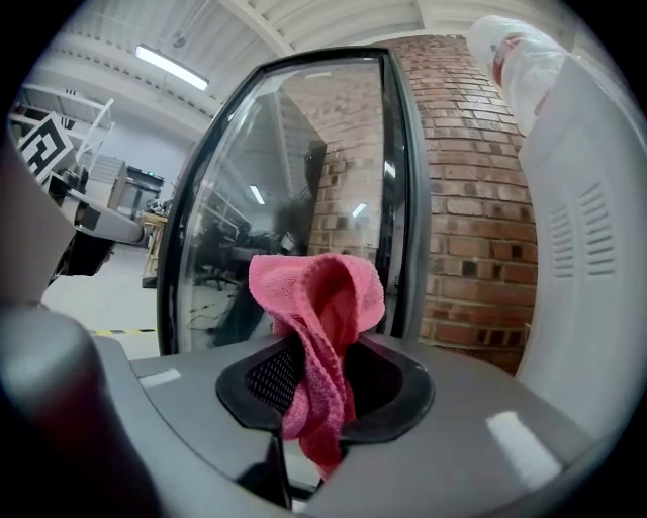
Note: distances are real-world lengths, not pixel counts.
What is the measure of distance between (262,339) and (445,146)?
69.0cm

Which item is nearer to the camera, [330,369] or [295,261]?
[330,369]

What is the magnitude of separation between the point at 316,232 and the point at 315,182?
0.659 feet

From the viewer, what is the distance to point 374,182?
49.6cm

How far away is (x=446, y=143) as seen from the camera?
0.377 meters

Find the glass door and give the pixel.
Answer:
(293, 191)

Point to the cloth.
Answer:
(321, 335)

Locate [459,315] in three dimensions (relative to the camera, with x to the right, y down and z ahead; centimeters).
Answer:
(36.6, 16.3, 32.5)

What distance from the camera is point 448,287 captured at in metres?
0.352

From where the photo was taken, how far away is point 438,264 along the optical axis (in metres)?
0.374

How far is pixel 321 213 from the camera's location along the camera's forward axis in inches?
22.85

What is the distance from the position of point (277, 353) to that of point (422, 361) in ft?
0.235

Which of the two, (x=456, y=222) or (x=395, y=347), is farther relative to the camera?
(x=456, y=222)

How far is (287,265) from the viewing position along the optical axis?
0.385ft

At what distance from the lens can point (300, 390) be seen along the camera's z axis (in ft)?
0.303

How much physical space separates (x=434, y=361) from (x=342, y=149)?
28.68 inches

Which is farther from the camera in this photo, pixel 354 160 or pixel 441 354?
pixel 354 160

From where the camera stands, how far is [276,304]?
0.331ft

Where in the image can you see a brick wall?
(474,233)

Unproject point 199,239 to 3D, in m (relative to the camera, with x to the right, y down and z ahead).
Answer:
(-0.231, -0.030, 0.233)
